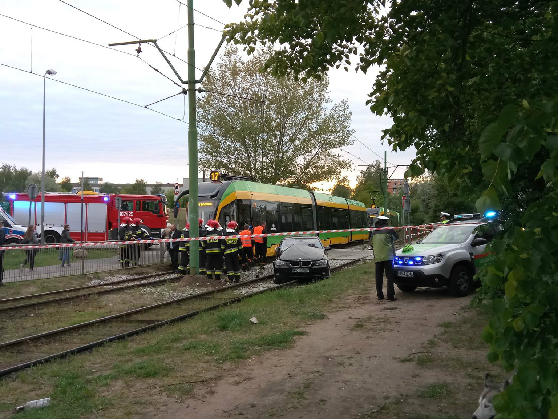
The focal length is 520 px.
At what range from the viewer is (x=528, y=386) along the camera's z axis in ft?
7.32

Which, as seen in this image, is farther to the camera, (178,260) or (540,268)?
(178,260)

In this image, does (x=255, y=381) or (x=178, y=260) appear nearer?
(x=255, y=381)

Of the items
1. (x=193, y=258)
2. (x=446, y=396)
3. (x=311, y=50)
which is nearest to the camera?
(x=446, y=396)

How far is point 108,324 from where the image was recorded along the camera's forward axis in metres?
10.1

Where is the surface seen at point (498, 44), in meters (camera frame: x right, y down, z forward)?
(2.48, -1.86, 5.76)

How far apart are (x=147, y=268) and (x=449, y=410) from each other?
1733cm

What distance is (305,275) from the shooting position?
1589 cm

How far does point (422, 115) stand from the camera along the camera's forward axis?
5127mm

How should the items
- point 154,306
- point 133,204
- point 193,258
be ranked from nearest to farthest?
1. point 154,306
2. point 193,258
3. point 133,204

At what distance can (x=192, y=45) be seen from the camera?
15.4m

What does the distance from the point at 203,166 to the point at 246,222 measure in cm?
1831

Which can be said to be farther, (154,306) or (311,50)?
(154,306)

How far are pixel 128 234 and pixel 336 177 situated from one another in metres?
22.4

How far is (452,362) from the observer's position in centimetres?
658

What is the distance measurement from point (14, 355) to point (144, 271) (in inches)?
478

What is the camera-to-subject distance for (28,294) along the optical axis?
14496 mm

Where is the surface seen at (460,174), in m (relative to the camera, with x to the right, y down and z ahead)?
(1.72, -0.33, 4.84)

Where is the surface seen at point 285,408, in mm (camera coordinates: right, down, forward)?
(69, 1982, 5178)

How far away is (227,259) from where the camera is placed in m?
16.0

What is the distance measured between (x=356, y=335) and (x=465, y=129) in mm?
3650

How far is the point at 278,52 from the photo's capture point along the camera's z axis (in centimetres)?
693

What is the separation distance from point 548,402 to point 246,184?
19426 mm
